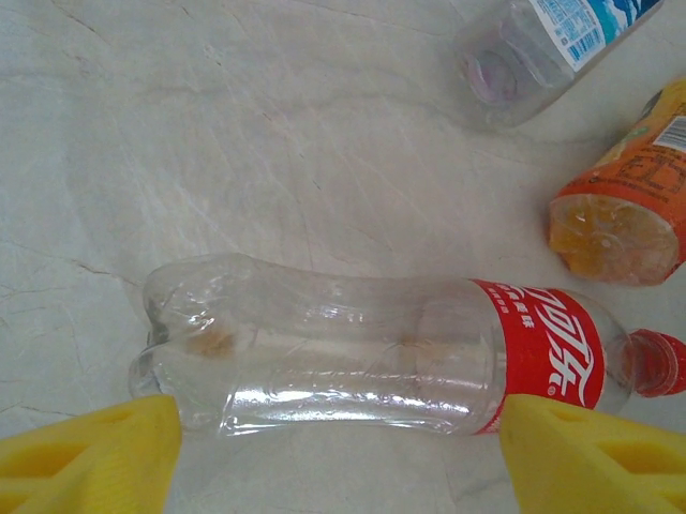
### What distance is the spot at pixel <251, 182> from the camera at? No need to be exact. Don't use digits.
nineteen centimetres

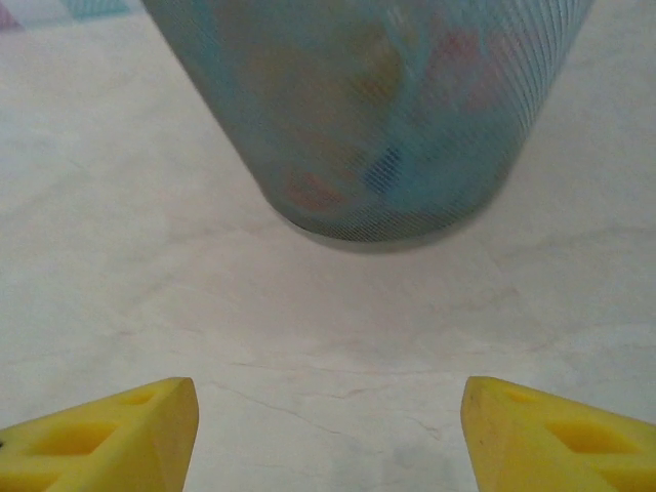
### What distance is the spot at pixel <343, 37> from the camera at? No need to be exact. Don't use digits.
fourteen centimetres

